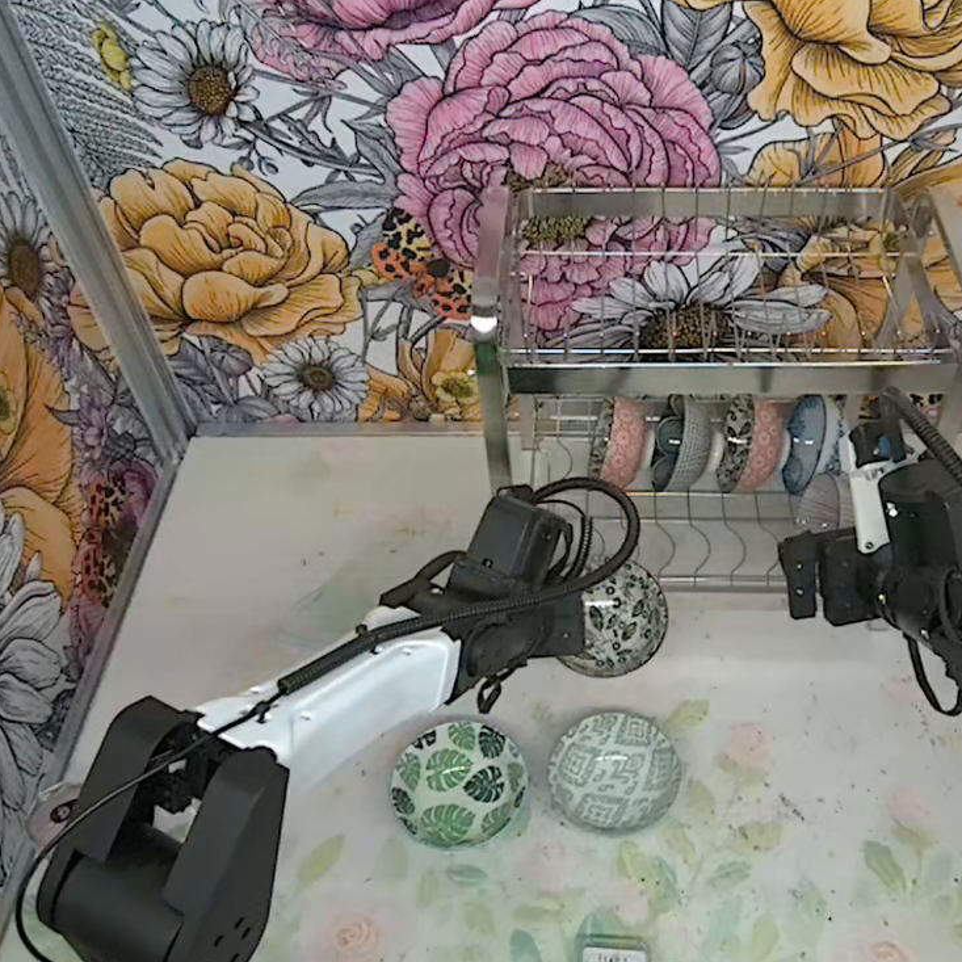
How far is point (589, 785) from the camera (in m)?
0.924
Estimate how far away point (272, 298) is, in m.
1.113
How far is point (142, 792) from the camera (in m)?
0.476
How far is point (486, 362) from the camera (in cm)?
77.8
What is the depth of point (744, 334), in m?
1.152
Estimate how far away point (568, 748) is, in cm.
91.6
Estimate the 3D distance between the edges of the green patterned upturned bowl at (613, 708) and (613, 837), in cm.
11.5
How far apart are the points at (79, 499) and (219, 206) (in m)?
0.339
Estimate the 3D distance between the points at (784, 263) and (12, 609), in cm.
85.0
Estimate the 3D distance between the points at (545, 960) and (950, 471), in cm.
55.2
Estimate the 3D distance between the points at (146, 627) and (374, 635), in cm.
56.3
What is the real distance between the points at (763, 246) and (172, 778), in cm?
80.8
